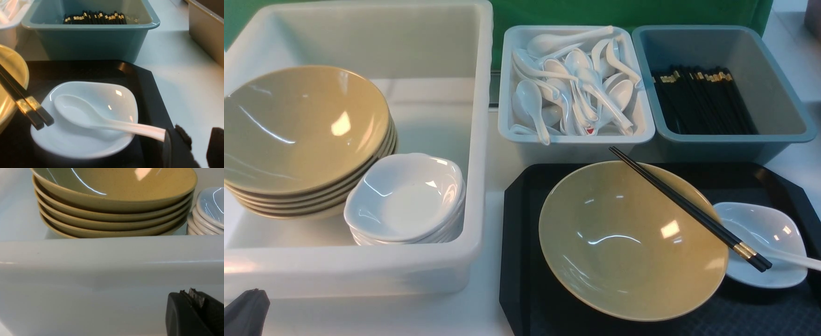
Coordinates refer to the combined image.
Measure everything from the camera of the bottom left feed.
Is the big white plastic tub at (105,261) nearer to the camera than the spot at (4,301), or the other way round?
the big white plastic tub at (105,261)
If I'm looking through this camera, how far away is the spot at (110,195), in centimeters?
around 37.7 centimeters
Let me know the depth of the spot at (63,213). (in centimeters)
around 24.9 centimeters
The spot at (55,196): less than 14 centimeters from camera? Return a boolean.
false
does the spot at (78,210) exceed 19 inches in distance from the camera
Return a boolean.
false
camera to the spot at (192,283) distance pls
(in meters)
around 0.133 meters
